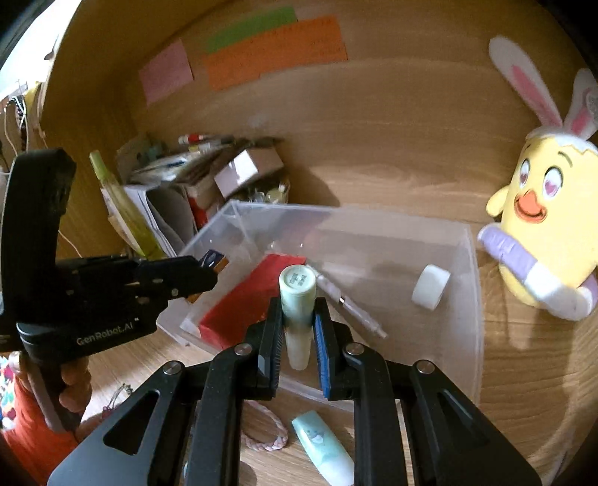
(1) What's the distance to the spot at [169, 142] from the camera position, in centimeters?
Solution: 38.4 cm
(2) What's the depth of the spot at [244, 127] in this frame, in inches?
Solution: 12.2 in
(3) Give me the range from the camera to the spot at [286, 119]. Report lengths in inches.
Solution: 11.0 in
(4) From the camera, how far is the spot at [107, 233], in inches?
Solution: 14.9 in
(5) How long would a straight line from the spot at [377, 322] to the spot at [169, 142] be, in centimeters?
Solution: 47.3 cm
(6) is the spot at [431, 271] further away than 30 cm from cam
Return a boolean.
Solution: False
